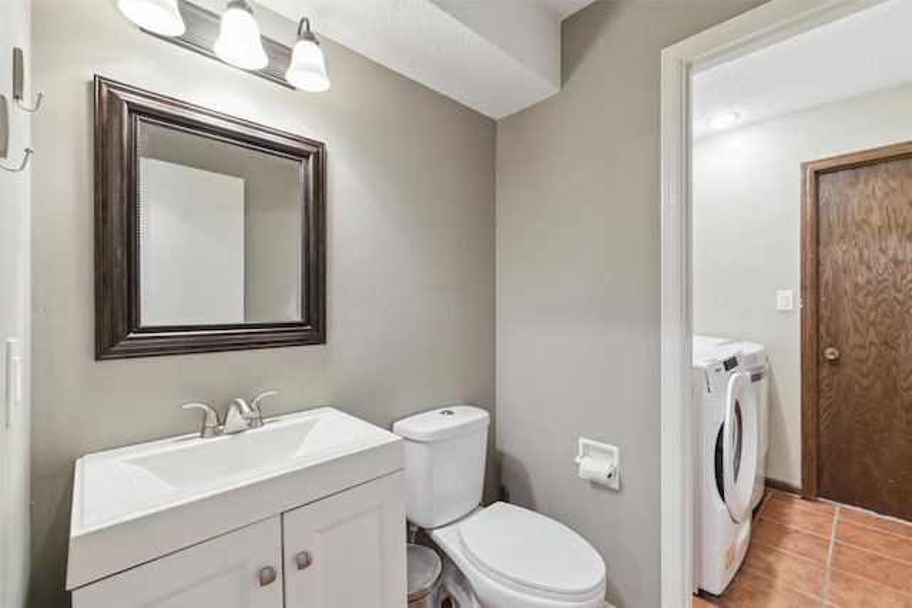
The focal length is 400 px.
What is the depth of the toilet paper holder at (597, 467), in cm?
159.3
